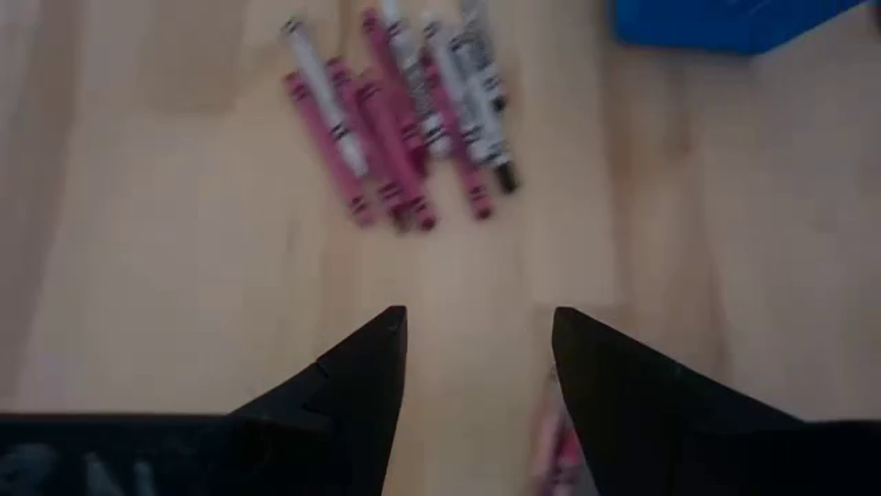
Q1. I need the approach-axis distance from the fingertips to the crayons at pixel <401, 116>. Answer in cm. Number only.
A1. 12.0

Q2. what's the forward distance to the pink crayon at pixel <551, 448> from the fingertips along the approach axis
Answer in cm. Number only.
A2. 4.4

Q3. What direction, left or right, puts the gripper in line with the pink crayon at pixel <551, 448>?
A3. right

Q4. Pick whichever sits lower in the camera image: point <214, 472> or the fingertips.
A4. point <214, 472>

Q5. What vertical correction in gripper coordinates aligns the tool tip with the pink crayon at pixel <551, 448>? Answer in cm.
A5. down: 7.9

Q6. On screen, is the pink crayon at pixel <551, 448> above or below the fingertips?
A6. below

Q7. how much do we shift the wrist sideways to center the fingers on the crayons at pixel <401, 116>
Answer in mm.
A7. left: 30

